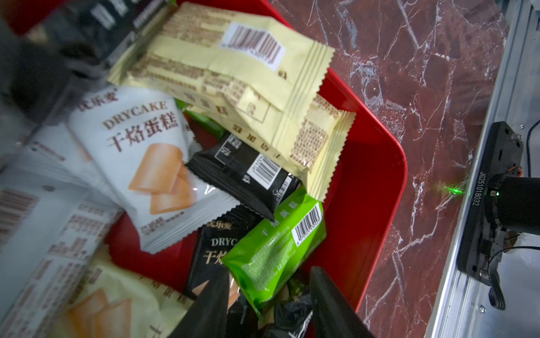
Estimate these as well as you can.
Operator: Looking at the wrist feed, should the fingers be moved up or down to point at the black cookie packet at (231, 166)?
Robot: Up.
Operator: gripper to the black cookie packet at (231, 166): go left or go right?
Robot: Left.
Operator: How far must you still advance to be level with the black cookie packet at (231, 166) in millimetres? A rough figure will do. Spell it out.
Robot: Twenty-six millimetres.
